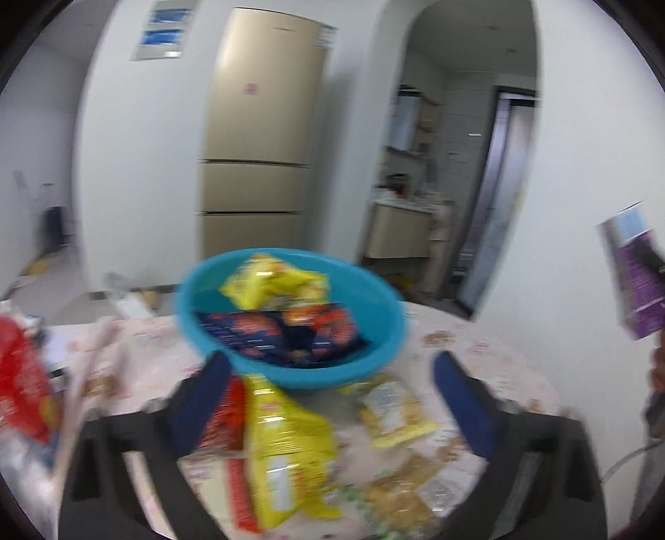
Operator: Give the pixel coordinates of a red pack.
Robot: (225, 420)
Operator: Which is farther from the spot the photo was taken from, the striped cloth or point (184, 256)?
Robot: Not in the image
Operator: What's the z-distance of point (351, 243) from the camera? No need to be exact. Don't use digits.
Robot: One hundred sixty-six centimetres
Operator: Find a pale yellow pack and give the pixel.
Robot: (391, 407)
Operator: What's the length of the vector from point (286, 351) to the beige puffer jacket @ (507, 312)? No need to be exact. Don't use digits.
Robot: Not in view
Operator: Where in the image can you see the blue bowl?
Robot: (387, 332)
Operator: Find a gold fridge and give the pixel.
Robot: (262, 137)
